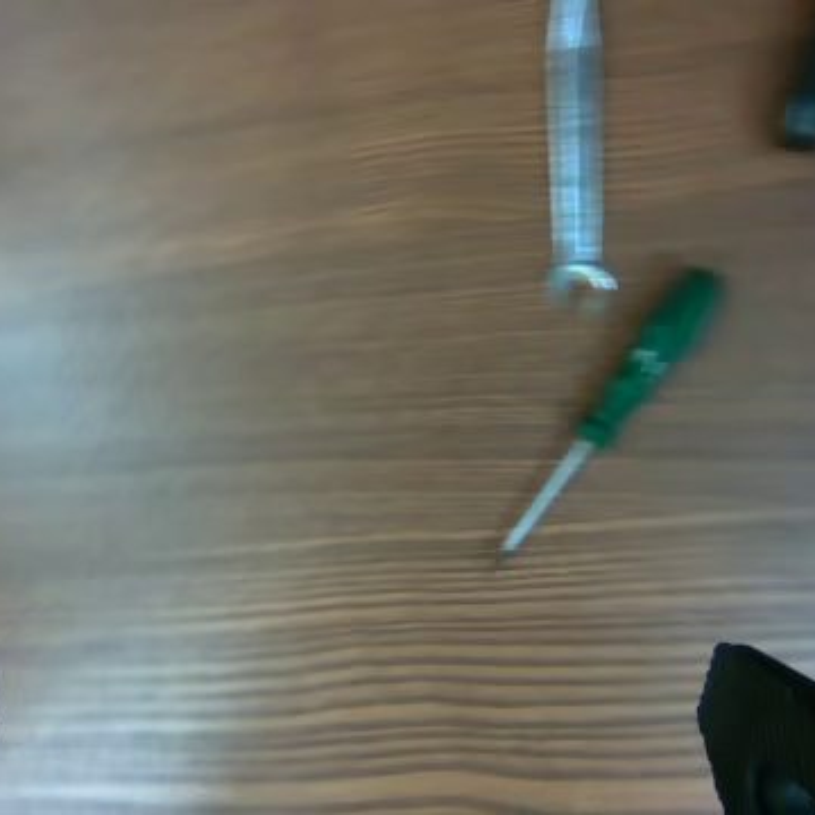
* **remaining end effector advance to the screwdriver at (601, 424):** 17 cm
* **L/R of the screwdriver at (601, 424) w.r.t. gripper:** Right
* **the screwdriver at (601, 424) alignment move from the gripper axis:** 9 cm right, 5 cm down
